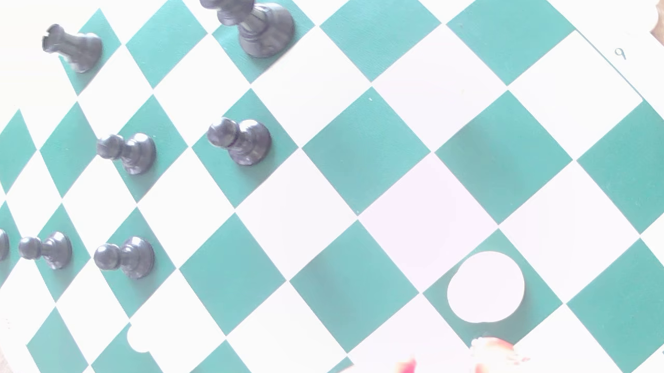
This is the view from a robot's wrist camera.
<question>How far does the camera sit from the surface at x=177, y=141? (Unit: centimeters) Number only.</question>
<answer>26.2</answer>
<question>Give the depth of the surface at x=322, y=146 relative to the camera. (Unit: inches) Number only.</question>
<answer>9.5</answer>
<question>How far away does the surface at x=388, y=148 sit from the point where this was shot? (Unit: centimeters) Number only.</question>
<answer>23.4</answer>
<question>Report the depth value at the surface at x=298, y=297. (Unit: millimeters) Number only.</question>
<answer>239</answer>
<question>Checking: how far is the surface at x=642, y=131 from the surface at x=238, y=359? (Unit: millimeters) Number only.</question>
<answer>177</answer>
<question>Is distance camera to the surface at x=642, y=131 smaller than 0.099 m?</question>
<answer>No</answer>
